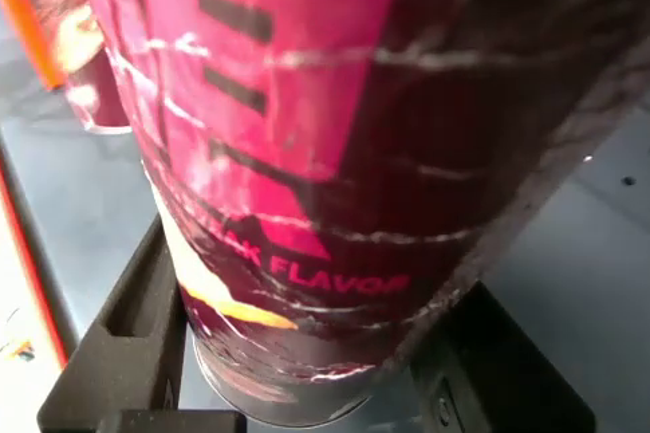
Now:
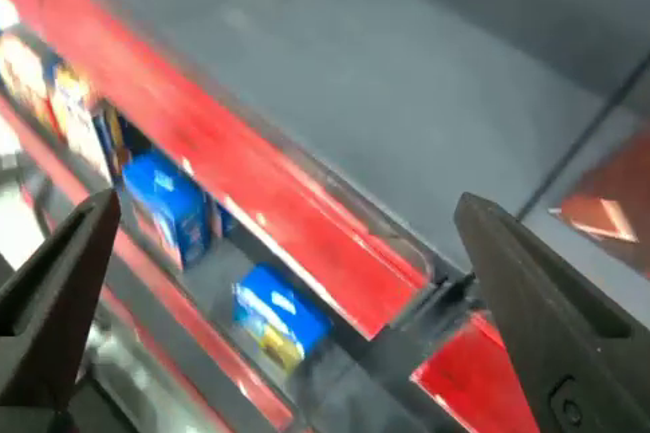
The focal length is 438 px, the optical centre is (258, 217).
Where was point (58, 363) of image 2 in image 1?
on the gripper
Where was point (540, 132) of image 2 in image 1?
out of view
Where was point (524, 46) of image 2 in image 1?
out of view
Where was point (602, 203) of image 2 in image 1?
out of view
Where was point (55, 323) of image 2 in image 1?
on the gripper
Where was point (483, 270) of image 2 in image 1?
on the gripper
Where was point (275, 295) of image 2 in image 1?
out of view
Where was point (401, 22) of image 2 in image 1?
out of view
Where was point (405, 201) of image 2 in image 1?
out of view
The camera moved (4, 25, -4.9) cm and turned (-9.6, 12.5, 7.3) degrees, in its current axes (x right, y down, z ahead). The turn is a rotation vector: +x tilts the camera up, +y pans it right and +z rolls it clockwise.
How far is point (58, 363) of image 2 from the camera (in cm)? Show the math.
In image 1: it moves with the camera, so can't triangulate
Depth ≈ 8.3 cm
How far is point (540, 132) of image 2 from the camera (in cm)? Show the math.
In image 1: out of view, so can't triangulate
Depth ≈ 18.7 cm
